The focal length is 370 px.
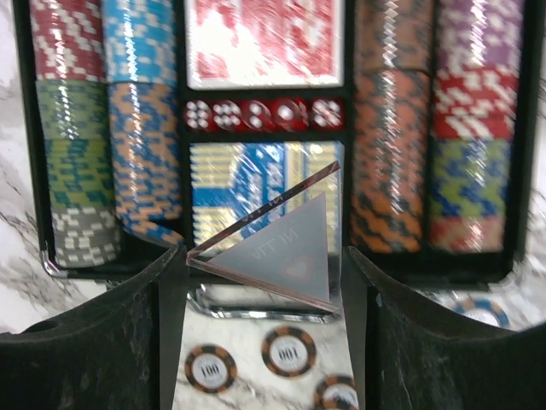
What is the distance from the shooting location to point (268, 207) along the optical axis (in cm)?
14.9

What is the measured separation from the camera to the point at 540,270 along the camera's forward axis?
0.235 metres

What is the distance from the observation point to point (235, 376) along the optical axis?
27.5 cm

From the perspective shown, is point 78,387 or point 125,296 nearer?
point 78,387

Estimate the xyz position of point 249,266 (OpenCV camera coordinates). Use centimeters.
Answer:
(-1.0, 2.6, 15.6)

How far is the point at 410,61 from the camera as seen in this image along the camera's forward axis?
18.5 centimetres

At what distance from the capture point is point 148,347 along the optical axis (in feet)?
0.322

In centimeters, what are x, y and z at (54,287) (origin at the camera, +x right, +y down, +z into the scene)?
(-16.8, 6.3, 28.6)

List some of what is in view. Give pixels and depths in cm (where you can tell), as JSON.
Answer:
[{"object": "blue card deck", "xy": [258, 179], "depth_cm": 22.1}, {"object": "clear triangular plate", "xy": [284, 251]}]

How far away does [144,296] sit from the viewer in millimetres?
96

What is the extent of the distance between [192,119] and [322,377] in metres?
0.200

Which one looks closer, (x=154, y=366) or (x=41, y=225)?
(x=154, y=366)

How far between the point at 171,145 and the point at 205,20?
7.5cm

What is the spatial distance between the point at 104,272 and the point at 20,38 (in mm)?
149

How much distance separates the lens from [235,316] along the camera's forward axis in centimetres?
26.2

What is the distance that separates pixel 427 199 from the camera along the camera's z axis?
20.6 cm

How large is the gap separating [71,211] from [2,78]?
0.416 ft
